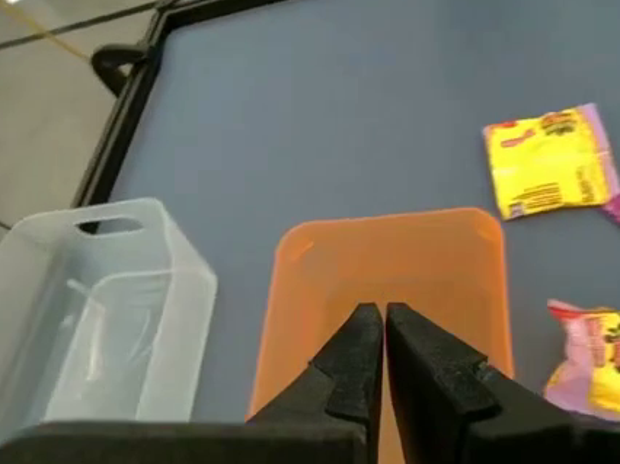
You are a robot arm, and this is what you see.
<question>I'm curious how wide the yellow packet at (552,168) is.</question>
<answer>Something like 8 cm.</answer>
<question>Depth reading at the yellow packet at (552,168)?</question>
<answer>It's roughly 31 cm from the lens.</answer>
